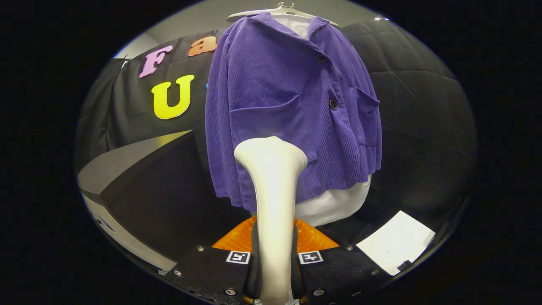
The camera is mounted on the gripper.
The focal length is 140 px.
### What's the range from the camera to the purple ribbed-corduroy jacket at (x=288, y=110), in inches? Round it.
9 inches

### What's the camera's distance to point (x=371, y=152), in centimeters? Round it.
28 centimeters

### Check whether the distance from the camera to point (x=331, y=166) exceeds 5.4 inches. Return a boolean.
true

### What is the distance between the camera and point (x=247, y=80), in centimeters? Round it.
21 centimeters

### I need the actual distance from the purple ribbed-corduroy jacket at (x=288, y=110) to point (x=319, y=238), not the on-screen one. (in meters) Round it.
0.22 meters

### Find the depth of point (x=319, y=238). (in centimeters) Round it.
9 centimeters

